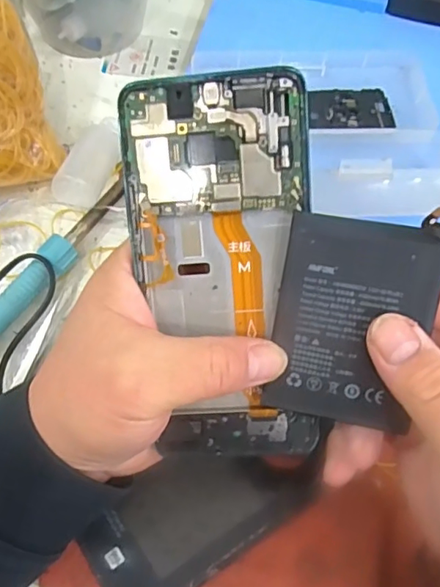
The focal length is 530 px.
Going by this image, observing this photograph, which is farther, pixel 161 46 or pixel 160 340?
pixel 161 46

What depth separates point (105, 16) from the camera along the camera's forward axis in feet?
1.56

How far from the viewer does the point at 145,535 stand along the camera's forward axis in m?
0.29

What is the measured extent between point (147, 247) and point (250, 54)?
0.30 metres

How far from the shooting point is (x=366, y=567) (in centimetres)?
29.1

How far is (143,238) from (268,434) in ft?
0.34

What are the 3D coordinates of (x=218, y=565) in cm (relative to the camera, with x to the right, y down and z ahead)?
(-0.1, 14.7, 28.7)

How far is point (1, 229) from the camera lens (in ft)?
1.29

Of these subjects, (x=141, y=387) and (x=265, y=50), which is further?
(x=265, y=50)

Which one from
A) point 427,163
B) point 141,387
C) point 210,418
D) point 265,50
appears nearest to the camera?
point 141,387

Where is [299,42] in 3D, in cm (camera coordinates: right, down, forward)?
(6.7, -21.4, 46.5)

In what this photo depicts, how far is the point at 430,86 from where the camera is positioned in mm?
453

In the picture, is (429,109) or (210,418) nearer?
(210,418)

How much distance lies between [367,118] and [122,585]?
1.206 ft

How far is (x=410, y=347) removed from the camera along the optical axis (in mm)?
206

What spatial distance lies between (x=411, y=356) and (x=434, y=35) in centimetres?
39.3

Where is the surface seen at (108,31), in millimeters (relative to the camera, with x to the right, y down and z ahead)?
(-101, -238, 484)

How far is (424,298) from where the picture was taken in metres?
0.21

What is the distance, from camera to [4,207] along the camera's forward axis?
1.287 ft

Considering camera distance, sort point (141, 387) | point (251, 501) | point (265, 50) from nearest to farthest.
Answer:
1. point (141, 387)
2. point (251, 501)
3. point (265, 50)

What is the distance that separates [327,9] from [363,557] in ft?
1.46

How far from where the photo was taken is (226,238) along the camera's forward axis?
8.94 inches

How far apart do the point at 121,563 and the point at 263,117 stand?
0.781 feet
